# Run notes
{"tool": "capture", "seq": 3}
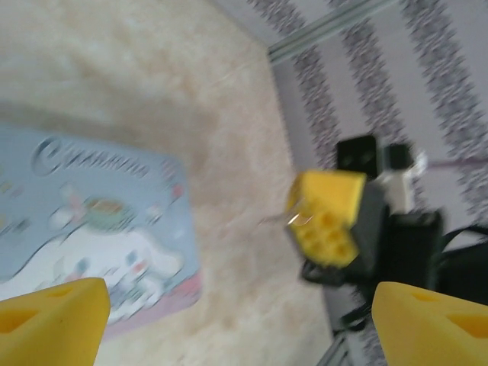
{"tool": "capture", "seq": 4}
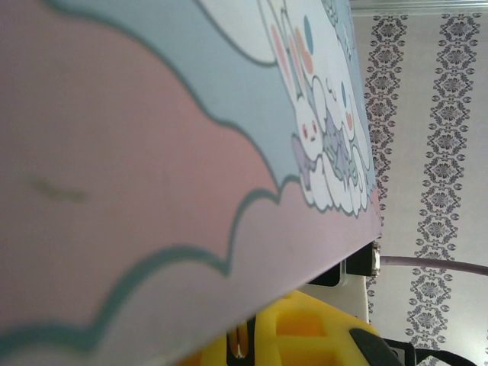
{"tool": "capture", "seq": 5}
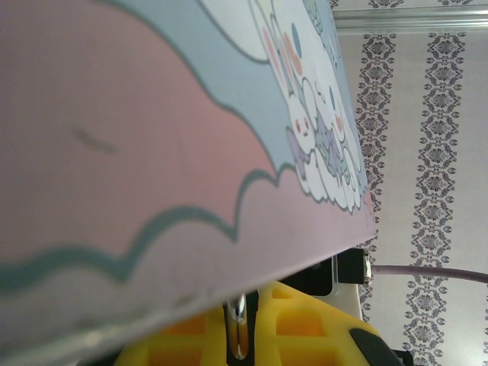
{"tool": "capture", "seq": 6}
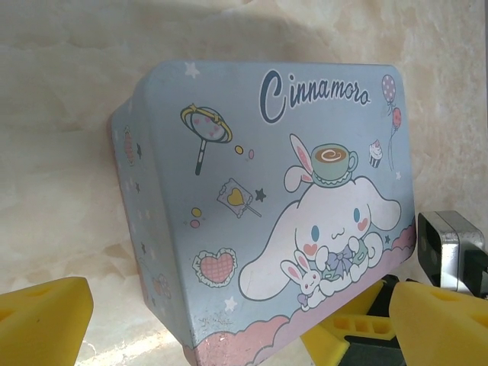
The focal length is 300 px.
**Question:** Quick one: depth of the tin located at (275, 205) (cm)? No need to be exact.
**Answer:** 13

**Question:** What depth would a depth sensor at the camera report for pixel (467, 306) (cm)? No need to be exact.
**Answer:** 7

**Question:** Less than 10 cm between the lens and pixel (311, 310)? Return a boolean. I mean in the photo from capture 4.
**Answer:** True

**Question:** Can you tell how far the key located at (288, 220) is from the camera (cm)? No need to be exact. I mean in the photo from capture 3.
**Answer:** 20

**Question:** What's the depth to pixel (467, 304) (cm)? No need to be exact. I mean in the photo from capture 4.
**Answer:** 57

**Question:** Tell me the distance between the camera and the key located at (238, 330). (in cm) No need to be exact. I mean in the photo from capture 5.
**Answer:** 7

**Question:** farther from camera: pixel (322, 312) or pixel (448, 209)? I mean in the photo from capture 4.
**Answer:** pixel (448, 209)

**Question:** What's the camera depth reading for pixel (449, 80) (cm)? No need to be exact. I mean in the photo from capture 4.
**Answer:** 61

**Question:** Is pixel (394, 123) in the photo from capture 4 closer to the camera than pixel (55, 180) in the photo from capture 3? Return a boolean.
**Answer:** False

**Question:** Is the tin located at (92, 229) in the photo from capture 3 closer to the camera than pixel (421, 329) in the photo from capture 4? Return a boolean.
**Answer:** True

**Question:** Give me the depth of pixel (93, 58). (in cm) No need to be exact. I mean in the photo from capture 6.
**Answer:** 16

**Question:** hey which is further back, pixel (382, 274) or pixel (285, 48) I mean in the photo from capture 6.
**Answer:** pixel (285, 48)

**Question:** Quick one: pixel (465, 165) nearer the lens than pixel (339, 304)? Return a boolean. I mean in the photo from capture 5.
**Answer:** False

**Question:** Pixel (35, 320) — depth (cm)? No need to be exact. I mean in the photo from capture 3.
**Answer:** 7

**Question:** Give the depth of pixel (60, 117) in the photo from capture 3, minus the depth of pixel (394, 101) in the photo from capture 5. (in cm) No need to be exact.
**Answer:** -39

